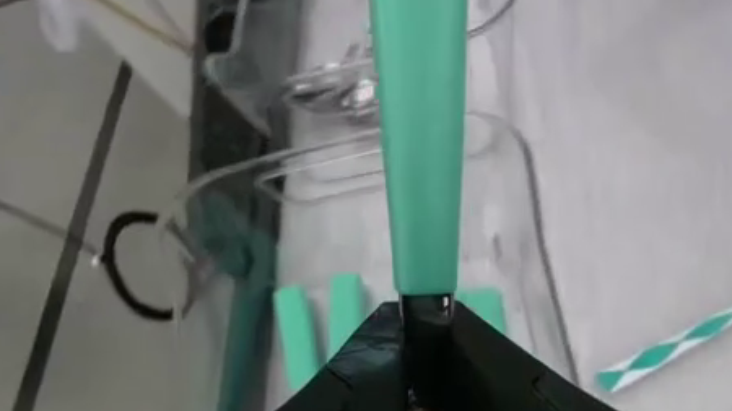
Query: How far into the scene is the teal-handled spoon at (417,122), counting from the camera?
A) 3.5 in
B) 6.5 in
Result: A
Query: Camera-to-point (226,77) range?
A) 11.2 in
B) 32.1 in
C) 16.0 in
D) 22.6 in
Result: C
Query: Give me the range from the camera to point (109,151).
A) 165.4 in
B) 72.3 in
C) 250.1 in
D) 109.3 in
Result: B
Query: How far from the camera would you say point (726,346) is?
A) 9.4 in
B) 39.2 in
C) 19.2 in
D) 4.6 in
Result: A
Query: What's the depth to point (287,241)?
A) 3.9 in
B) 24.9 in
C) 7.2 in
D) 13.4 in
Result: D
